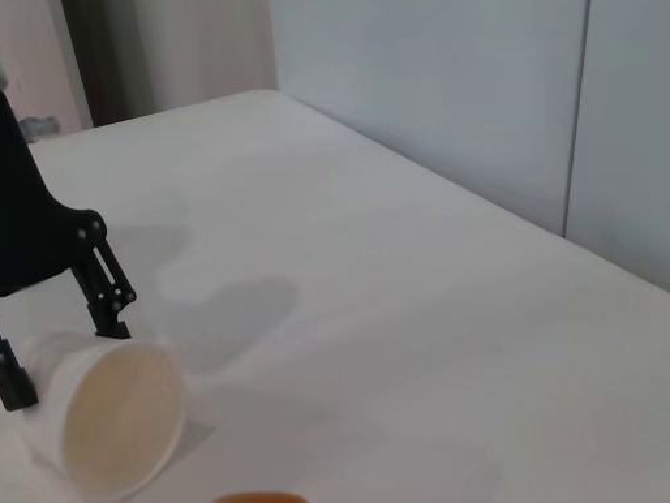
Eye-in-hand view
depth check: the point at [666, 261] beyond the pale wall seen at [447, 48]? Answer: no
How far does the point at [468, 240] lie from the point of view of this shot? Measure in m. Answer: About 0.595 m.
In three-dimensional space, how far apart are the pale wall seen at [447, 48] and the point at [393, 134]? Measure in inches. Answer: Around 4.9 in, point to point.
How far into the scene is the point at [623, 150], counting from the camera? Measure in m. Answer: 0.528 m or so.
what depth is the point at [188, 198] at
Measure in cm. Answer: 67.2 cm, roughly.
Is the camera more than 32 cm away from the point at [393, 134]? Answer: yes
